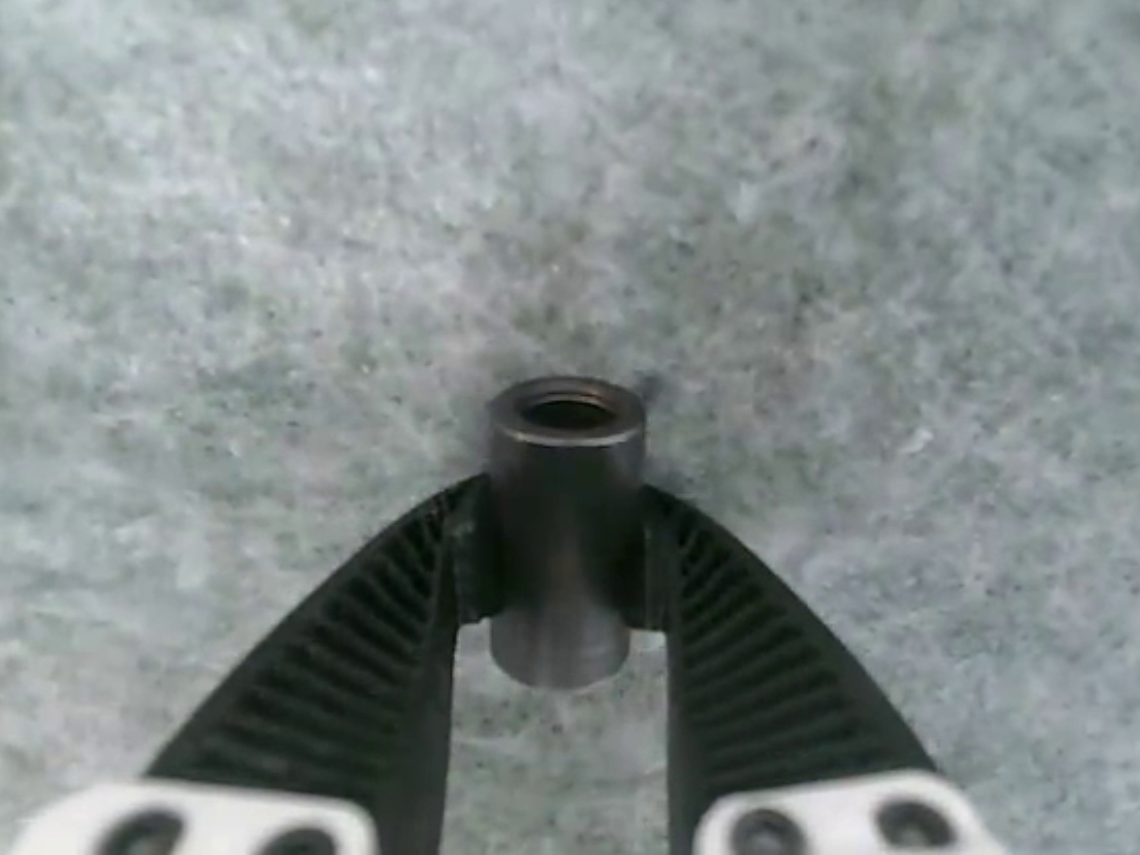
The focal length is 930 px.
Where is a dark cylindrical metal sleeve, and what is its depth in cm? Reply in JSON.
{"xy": [564, 432], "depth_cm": 10.6}
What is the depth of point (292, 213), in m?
0.114
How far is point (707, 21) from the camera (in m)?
0.108
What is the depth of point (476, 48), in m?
0.109
